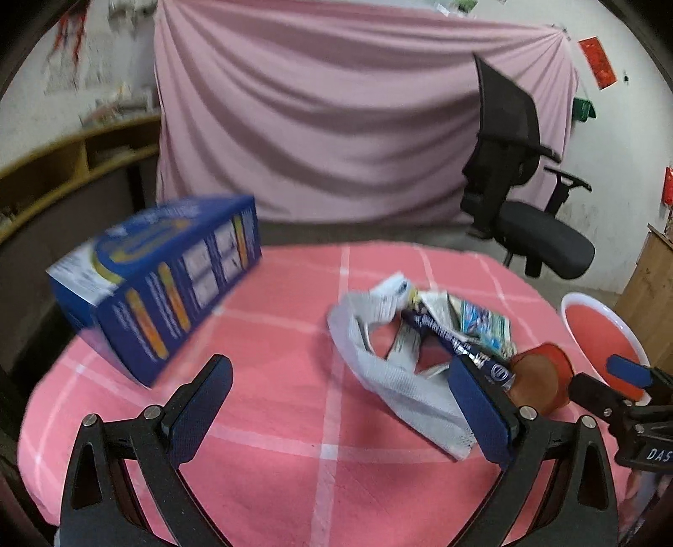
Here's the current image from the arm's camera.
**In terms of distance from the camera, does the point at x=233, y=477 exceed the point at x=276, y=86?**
no

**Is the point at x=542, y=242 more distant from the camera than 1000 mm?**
no

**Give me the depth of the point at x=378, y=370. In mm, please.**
138 mm

